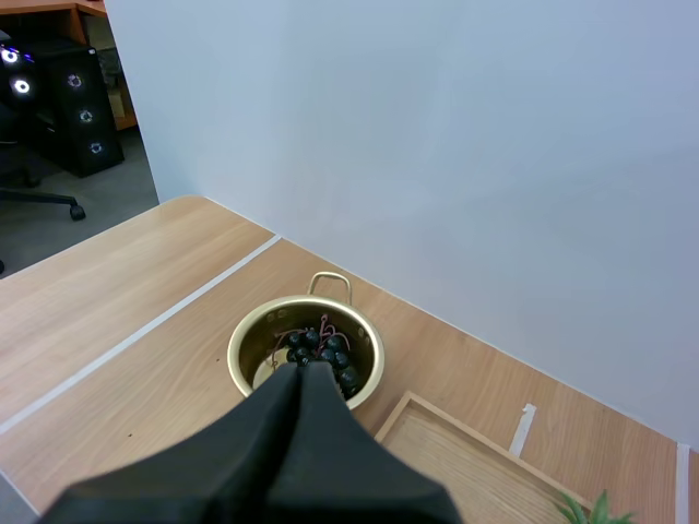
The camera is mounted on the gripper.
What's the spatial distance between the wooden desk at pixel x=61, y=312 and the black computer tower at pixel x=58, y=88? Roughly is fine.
Somewhere around 72 in.

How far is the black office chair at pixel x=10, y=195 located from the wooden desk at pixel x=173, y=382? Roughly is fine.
About 72 in.

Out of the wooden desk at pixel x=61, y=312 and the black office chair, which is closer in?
The wooden desk is closer to the camera.

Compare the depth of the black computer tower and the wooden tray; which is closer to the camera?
The wooden tray is nearer the lens.

